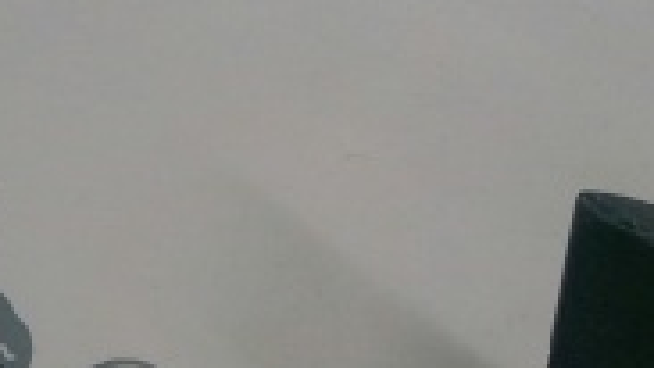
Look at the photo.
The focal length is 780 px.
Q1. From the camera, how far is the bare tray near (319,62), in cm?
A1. 18.1

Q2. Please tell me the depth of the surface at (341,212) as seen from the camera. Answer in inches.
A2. 6.2

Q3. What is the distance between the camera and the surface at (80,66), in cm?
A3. 19.7

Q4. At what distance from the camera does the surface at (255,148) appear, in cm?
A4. 17.1

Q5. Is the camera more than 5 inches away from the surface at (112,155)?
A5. Yes.

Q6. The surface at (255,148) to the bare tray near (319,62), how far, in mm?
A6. 26

